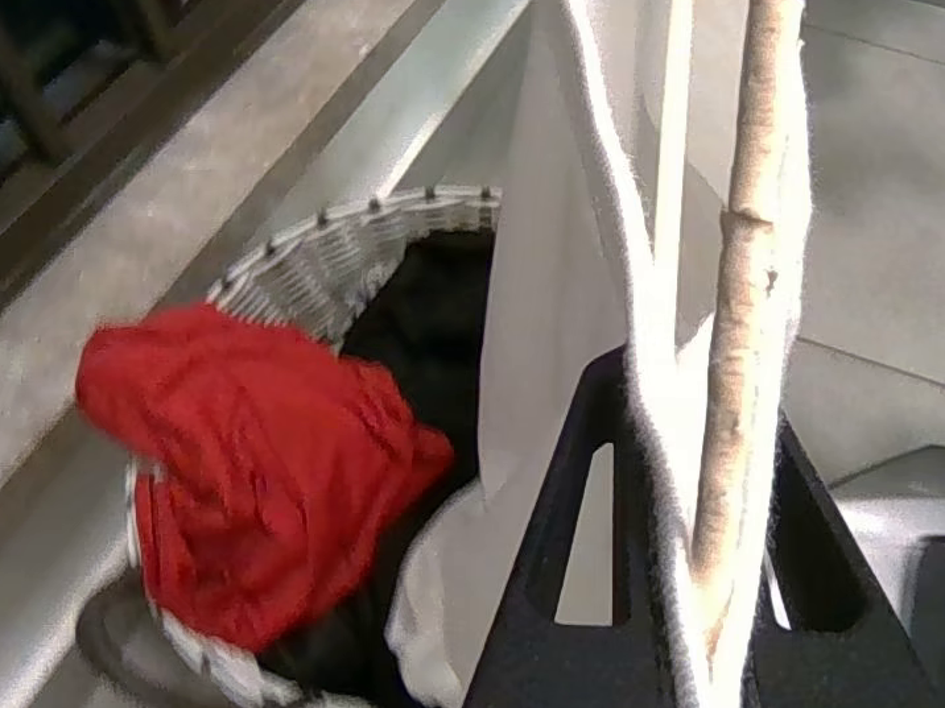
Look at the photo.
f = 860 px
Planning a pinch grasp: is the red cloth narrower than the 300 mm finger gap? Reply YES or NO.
YES

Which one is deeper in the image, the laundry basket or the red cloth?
laundry basket

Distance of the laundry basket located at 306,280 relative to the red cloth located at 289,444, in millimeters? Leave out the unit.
189

